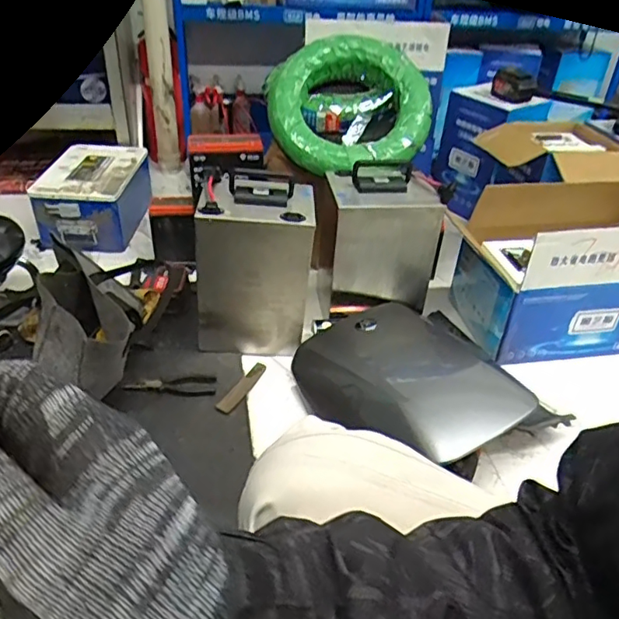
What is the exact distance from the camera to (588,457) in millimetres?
289

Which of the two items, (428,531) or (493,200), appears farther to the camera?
(493,200)

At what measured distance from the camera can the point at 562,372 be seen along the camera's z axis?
125.0 cm

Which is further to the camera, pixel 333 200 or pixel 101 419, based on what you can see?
pixel 333 200

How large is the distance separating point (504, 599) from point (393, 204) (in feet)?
3.02

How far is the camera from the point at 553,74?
1.77 m

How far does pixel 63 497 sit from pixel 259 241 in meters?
0.85

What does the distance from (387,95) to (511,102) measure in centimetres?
37.8

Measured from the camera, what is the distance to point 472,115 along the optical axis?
1460 millimetres

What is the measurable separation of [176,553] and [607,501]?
0.21 meters

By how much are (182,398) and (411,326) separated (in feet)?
1.57

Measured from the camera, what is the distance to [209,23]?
1.60 m

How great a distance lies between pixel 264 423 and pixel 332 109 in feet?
2.34

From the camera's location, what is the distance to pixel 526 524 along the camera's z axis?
30.6 centimetres

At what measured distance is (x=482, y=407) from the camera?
3.413ft

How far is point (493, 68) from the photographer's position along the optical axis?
1557 mm

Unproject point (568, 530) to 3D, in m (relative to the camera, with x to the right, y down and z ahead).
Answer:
(0.131, 0.112, 0.284)

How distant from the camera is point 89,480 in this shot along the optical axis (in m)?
0.20

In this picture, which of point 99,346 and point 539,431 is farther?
point 539,431

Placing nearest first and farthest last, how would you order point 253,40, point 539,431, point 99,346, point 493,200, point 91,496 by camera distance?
point 91,496 → point 99,346 → point 539,431 → point 493,200 → point 253,40

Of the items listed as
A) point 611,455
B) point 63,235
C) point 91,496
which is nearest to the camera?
point 91,496

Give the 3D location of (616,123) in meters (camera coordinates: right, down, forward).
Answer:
(0.793, -0.482, 1.446)

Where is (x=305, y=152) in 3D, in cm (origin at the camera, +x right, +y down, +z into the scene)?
(-0.9, -32.9, 117.4)
